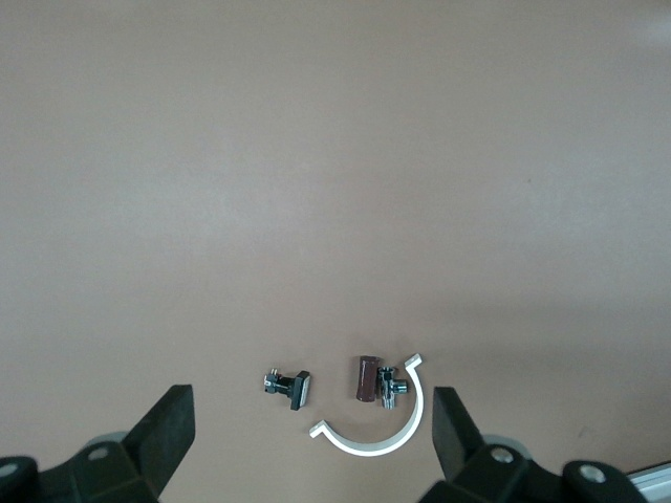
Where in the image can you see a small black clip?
[290,386]

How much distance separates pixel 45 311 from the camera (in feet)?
2.052

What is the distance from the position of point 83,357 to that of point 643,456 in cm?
86.2

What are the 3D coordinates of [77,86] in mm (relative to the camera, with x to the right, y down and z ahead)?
(-399, -259, 614)

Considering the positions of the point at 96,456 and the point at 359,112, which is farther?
the point at 359,112

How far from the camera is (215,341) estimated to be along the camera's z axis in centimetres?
61.8

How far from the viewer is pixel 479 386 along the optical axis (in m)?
0.605

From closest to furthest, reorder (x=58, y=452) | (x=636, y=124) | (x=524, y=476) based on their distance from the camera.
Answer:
(x=524, y=476)
(x=636, y=124)
(x=58, y=452)

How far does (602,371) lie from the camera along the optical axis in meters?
0.599

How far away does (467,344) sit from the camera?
1.982 feet

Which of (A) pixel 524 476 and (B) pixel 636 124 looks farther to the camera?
(B) pixel 636 124

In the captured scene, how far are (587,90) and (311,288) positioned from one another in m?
0.498

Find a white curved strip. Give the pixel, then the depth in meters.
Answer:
(374, 451), 0.596 meters

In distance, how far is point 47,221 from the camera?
622 millimetres

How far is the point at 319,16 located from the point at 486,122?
29.4 centimetres

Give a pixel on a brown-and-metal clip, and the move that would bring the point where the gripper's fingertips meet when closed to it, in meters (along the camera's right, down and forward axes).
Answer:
(365, 378), offset (0.049, 0.116, 0.423)

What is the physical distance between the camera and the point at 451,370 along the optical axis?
1.988 ft

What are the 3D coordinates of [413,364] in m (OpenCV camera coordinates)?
(0.109, 0.157, 0.591)

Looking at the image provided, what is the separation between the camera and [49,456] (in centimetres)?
63.1

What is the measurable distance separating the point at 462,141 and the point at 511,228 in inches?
5.77
